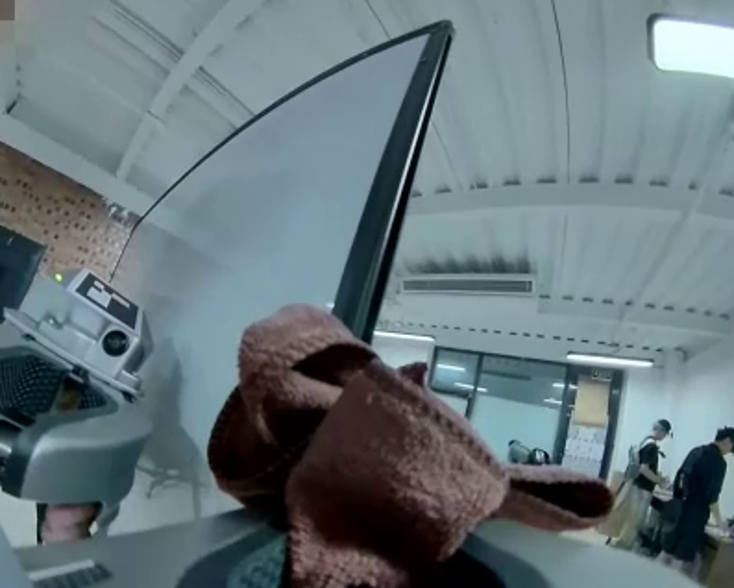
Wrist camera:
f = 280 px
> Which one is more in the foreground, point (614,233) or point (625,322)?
Point (614,233)
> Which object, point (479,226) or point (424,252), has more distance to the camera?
Point (424,252)
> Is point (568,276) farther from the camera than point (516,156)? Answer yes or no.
Yes
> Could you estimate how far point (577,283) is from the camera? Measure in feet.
Roughly 8.3 ft
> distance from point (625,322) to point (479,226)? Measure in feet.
Roughly 6.8 ft
